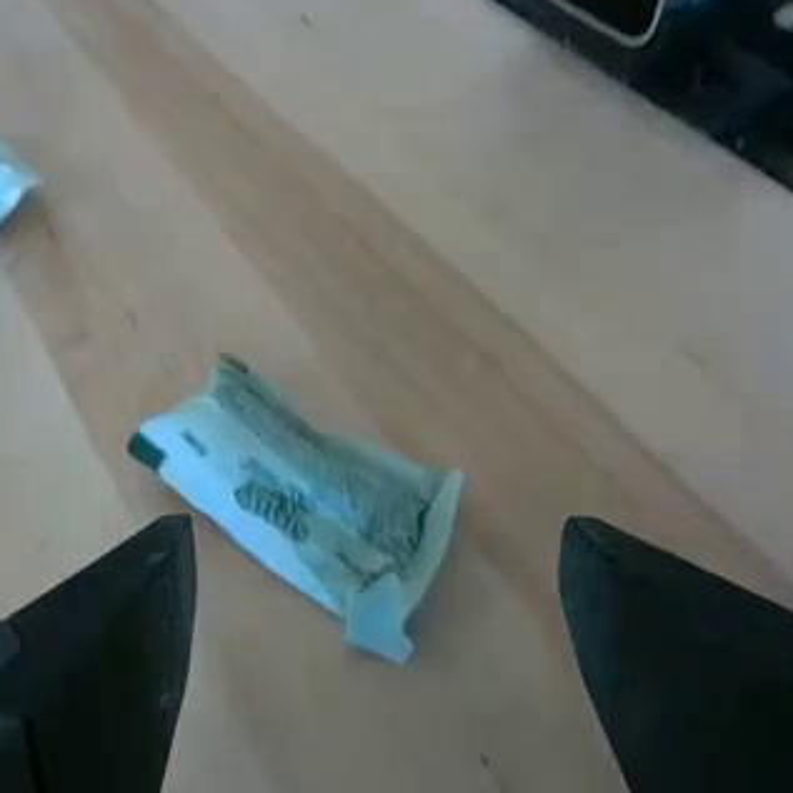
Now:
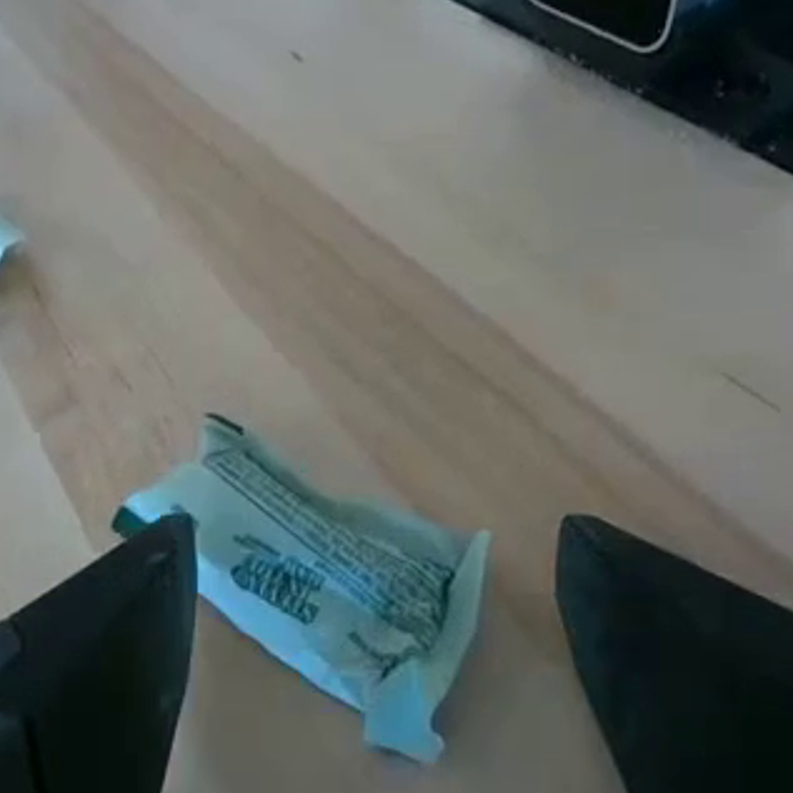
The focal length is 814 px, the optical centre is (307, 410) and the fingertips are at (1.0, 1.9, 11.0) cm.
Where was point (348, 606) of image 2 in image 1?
[335, 529]
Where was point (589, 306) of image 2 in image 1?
[567, 282]
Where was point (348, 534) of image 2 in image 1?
[339, 466]
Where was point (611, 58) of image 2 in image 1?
[601, 48]
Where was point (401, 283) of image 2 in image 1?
[400, 251]
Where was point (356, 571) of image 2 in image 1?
[344, 499]
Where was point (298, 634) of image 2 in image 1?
[291, 550]
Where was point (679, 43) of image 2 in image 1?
[664, 38]
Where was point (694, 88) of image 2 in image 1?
[674, 81]
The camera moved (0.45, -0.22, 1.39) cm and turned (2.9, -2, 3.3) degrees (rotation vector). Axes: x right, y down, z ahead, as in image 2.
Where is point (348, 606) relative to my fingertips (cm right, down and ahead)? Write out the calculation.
In image 1: (335, 529)
Lens distortion: small
Corrected for the turn = (335, 529) rotated by (-2.9, 2, -3.3) degrees = (372, 569)
Shift in y = 569 - 606 = -37 px
Pixels from centre = 569 - 410 = 159 px
Depth = (focal length * move down - pixels from centre * move ahead) / shift = (814 * (-0.22) - 159 * 1.39) / (-37) = (-179.08 - 221.01) / (-37) = -400.09 / (-37) = 10.8 cm
Right of the camera = (x - centre x) * depth / focal length = (348 - 307) * 10.8 / 814 = 0.5 cm
Down from the camera = (y - centre y) * depth / focal length = (606 - 410) * 10.8 / 814 = 2.6 cm
From the fingertips = (right, down, depth) - fingertips = (0.5, 2.6, 10.8) - (1.0, 1.9, 11.0) = (-0.5, 0.7, -0.2) cm
If I closed now, would that point be between the fingertips? yes
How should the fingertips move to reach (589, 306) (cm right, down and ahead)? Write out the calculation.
In image 1: (567, 282)
Lens distortion: small
Corrected for the turn = (567, 282) rotated by (-2.9, 2, -3.3) degrees = (590, 307)
Shift in x = 590 - 589 = 1 px, too small to triangulate
Estimated depth ≈ 13.9 cm
Right of the camera = (x - centre x) * depth / focal length = (589 - 307) * 13.9 / 814 = 4.8 cm
Down from the camera = (y - centre y) * depth / focal length = (306 - 410) * 13.9 / 814 = -1.8 cm
From the fingertips = (right, down, depth) - fingertips = (4.8, -1.8, 13.9) - (1.0, 1.9, 11.0) = (3.8, -3.7, 2.9) cm
If I closed now, would that point be between the fingertips? no
